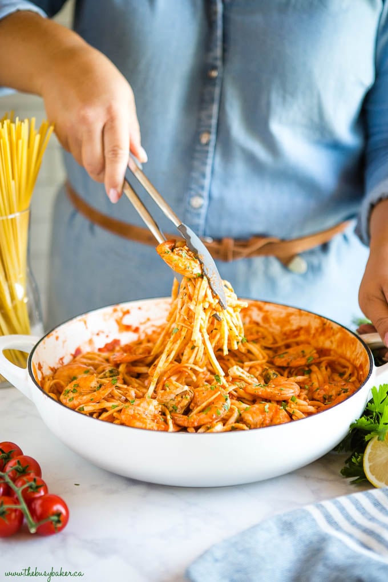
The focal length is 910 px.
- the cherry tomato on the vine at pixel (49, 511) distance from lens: 65.9 cm
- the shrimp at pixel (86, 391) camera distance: 79.5 cm
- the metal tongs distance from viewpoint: 78.7 cm
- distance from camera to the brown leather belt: 108.9 cm
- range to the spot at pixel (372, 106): 108.4 cm
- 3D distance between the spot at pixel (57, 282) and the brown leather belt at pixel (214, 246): 26.3 cm
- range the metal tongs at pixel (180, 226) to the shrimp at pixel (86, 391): 16.5 cm
